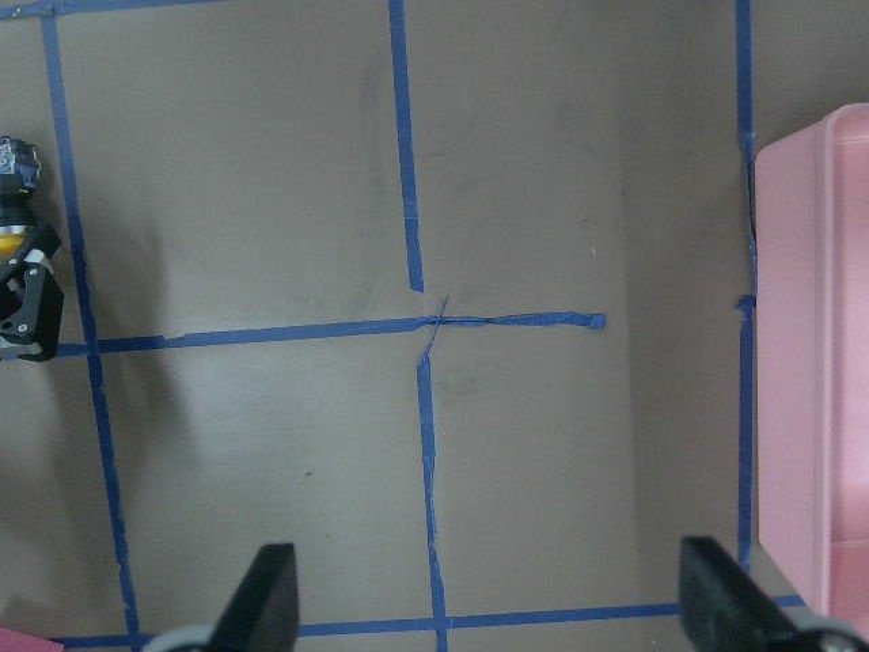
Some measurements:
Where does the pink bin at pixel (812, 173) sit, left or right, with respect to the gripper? right
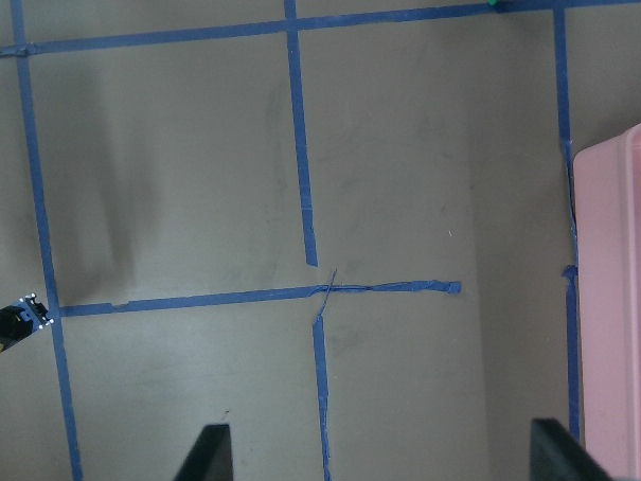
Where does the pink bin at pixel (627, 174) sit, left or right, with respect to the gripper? right
